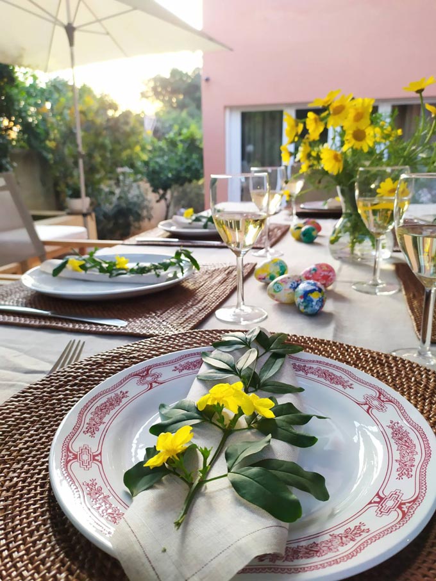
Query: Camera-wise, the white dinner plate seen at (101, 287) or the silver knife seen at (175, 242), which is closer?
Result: The white dinner plate
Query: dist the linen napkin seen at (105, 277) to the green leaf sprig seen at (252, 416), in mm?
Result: About 483 mm
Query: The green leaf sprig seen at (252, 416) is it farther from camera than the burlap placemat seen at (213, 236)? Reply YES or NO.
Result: NO
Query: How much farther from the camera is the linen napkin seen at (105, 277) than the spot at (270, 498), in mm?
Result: About 487 mm
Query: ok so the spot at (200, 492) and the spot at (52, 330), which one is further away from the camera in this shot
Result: The spot at (52, 330)
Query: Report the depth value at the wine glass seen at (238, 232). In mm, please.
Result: About 892 mm
